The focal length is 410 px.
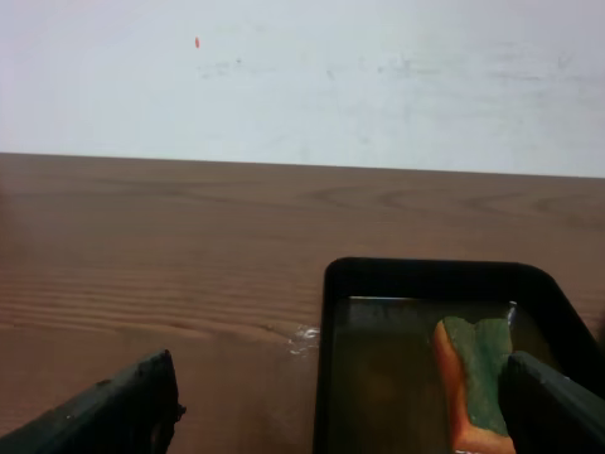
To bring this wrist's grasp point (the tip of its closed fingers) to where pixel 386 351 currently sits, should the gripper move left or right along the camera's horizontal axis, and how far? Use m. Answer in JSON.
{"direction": "right", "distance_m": 0.056}

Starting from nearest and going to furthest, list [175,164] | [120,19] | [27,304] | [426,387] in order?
[426,387], [27,304], [120,19], [175,164]

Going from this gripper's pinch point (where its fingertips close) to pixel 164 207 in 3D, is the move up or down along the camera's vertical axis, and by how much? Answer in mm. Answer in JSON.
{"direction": "up", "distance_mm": 57}

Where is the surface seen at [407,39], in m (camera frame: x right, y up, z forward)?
(0.134, 0.237, 0.507)

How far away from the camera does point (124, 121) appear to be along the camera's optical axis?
0.605 meters

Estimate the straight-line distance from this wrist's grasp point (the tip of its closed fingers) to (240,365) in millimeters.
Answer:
226

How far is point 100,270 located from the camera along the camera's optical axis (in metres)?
0.404

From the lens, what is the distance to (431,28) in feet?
1.632

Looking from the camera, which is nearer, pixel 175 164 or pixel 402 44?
pixel 402 44

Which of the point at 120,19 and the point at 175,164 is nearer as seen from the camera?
the point at 120,19

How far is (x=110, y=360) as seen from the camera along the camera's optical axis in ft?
1.024

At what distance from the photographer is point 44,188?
1.824 ft

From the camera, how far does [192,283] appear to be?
1.266 ft

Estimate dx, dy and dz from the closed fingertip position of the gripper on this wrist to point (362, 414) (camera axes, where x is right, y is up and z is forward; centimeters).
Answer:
(3.1, -8.8, 16.8)

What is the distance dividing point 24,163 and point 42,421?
0.675m

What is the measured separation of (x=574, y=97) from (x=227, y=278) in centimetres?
51.1

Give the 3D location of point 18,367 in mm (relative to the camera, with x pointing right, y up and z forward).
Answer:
(-201, -100, 309)

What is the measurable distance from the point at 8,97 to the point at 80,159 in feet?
0.381

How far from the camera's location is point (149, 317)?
13.72 inches

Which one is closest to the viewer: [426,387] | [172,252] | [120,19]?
[426,387]

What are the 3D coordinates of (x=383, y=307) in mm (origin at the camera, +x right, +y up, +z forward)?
(70, -69, 348)

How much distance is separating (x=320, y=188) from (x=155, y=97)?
0.853ft

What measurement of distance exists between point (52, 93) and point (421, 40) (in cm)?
50.5

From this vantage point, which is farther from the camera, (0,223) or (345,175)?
(345,175)

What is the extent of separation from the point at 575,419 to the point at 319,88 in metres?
0.533

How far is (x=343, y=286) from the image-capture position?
348 millimetres

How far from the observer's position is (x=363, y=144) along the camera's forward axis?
0.586 metres
